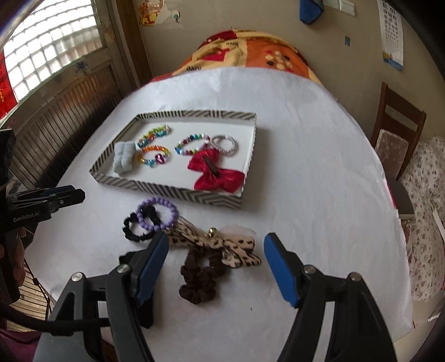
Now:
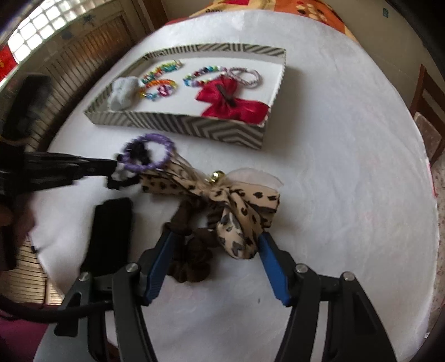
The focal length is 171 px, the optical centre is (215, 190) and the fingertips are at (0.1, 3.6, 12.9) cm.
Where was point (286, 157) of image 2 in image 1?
[259, 211]
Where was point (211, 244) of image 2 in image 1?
[214, 276]
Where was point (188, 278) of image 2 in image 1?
[202, 300]
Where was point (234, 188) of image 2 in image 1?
[225, 239]
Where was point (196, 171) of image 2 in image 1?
[197, 229]
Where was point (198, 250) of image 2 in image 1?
[206, 280]
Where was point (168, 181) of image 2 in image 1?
[179, 237]
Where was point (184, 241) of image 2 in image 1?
[196, 275]
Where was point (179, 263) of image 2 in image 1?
[194, 291]
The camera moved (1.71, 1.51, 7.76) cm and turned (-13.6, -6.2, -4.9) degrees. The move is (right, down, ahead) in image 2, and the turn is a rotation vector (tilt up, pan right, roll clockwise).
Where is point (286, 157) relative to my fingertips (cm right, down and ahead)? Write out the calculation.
In image 1: (259, 211)
Lens distortion: too large to triangulate
Estimated depth: about 16.5 cm
Right of the camera: about 7.5 cm
Down from the camera: about -3.4 cm
Offset = (right, down, depth) - fingertips = (7.5, -3.4, 16.5) - (0.1, 3.6, 12.9) = (7.4, -7.0, 3.6) cm
Would closing now pinch that exact spot? no
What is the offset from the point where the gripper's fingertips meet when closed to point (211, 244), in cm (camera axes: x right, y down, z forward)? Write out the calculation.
In image 1: (214, 276)
Lens distortion: small
Corrected for the turn = (214, 276) rotated by (13.6, 6.2, 4.9) degrees = (227, 230)
Parallax in x = 227 - 211 = 16 px
Pixels from centre = 227 - 215 = 12 px
Depth = (focal length * move right - pixels from centre * move ahead) / parallax = (171 * 1.71 - 12 * 7.76) / 16 = (292.41 - 93.12) / 16 = 199.29 / 16 = 12.5 cm
Right of the camera: about -0.3 cm
Down from the camera: about 4.1 cm
Offset = (right, down, depth) - fingertips = (-0.3, 4.1, 12.5) - (0.1, 3.6, 12.9) = (-0.4, 0.5, -0.4) cm
Would closing now pinch that exact spot? yes
